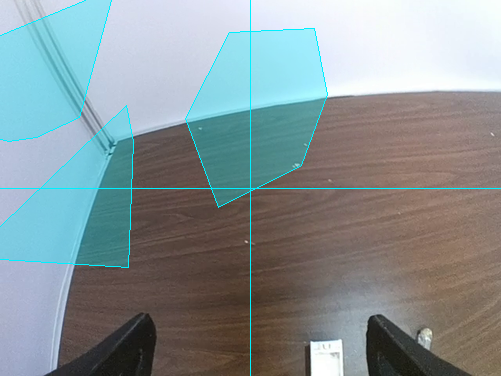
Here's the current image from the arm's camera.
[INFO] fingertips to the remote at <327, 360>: Right by 6 cm / down by 13 cm / forward by 6 cm
